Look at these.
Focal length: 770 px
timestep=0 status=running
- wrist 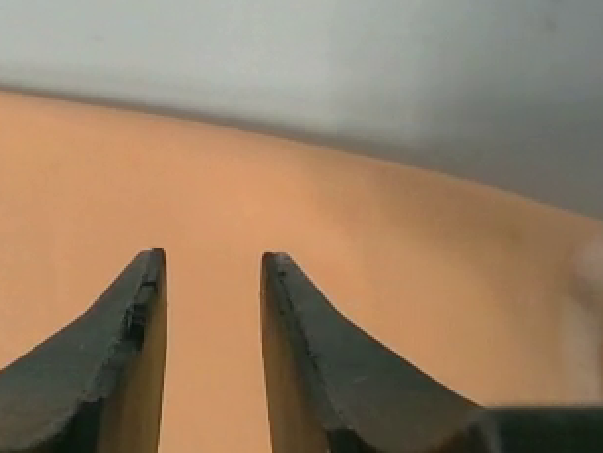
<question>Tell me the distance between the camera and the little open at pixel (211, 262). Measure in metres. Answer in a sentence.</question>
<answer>The z-distance from the camera to the little open at pixel (211, 262) is 0.250 m.</answer>
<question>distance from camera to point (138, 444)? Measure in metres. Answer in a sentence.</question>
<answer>From where the picture was taken, point (138, 444) is about 0.091 m away.</answer>
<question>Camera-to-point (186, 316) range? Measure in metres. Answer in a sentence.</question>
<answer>In this image, the depth of point (186, 316) is roughly 0.268 m.</answer>
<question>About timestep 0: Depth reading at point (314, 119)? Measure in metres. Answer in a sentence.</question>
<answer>The distance from the camera to point (314, 119) is 0.201 m.</answer>
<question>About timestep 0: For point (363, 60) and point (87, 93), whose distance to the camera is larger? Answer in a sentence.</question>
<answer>Measured from the camera, the farther of point (363, 60) and point (87, 93) is point (87, 93).</answer>
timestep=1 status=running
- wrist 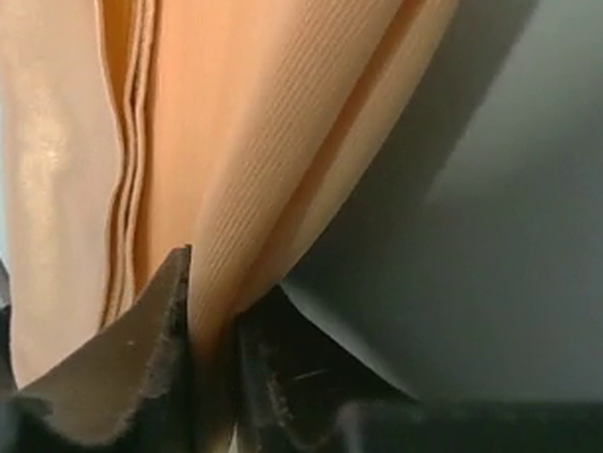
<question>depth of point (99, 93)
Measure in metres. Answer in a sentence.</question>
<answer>The distance from the camera to point (99, 93) is 0.174 m.</answer>
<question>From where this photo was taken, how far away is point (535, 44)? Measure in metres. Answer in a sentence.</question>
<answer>The depth of point (535, 44) is 0.087 m.</answer>
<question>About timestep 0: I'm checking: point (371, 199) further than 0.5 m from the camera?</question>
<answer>No</answer>
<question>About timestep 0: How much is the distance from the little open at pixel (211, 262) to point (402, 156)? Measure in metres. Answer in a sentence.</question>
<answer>The estimated distance from point (402, 156) to the little open at pixel (211, 262) is 0.089 m.</answer>
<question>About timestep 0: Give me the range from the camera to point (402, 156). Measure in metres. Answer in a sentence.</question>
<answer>In camera coordinates, point (402, 156) has a depth of 0.183 m.</answer>
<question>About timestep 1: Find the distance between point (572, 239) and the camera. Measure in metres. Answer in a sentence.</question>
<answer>Measured from the camera, point (572, 239) is 0.092 m away.</answer>
